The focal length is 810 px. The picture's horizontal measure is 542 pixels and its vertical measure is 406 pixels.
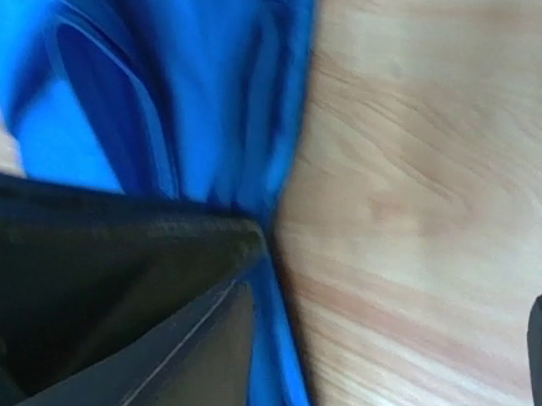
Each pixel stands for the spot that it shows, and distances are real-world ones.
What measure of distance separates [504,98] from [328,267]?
0.273 feet

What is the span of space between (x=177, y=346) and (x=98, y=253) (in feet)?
0.301

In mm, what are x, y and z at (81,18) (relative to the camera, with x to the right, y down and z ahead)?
(-56, -56, 256)

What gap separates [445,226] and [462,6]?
0.055 meters

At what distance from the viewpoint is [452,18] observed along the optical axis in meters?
0.181

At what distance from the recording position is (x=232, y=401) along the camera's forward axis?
0.439 ft

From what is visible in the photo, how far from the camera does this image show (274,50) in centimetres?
22.4

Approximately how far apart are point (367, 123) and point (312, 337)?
7.8cm

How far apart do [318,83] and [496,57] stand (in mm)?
58

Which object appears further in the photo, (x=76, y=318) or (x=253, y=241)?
(x=253, y=241)

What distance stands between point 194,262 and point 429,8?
0.091 metres

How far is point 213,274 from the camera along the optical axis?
23.0 cm

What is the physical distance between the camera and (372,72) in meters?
0.203

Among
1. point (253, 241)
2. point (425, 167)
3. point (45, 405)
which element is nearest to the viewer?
point (45, 405)

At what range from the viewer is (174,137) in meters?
0.265

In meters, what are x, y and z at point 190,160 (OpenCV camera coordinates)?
(-0.024, -0.013, 0.263)

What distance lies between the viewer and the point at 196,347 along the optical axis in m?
0.113

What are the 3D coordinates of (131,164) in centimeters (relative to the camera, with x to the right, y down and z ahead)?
(-4.5, -1.3, 27.7)

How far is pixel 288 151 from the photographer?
23.2 centimetres

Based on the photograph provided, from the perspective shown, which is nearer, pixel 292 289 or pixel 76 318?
pixel 76 318

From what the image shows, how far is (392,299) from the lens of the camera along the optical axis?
22.3cm

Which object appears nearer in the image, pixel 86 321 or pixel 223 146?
pixel 86 321

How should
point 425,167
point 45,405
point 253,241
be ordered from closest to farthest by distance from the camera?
point 45,405, point 425,167, point 253,241
